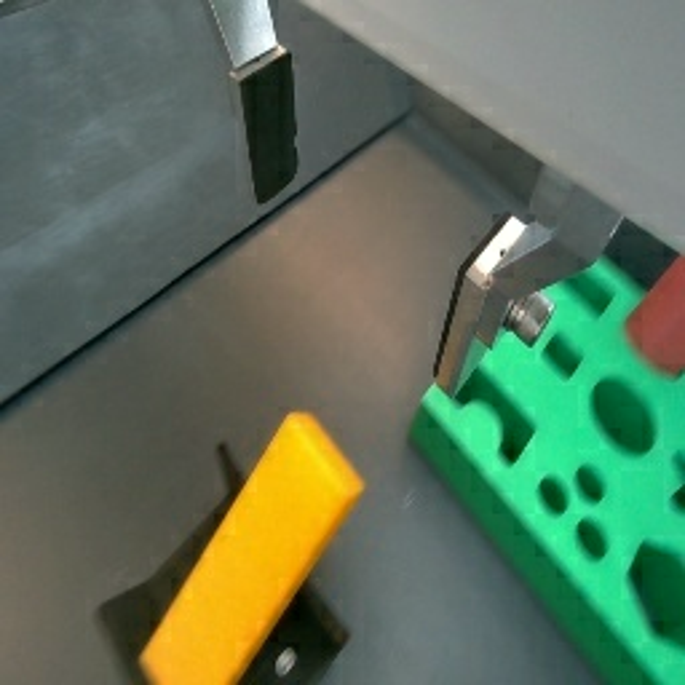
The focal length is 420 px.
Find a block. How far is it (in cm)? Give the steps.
Position in the image: (303, 485)
Edge pixels: (214, 538), (295, 589)
Apparent span = √((295 - 214)² + (589 - 538)²) = 96 px
Actual span ≈ 5.4 cm
Distance = focal length · actual span / apparent span = 420 · 5.4 / 96 = 23.6 cm
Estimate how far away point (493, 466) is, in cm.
30.9
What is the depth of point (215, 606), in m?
0.24
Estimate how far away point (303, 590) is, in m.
0.26
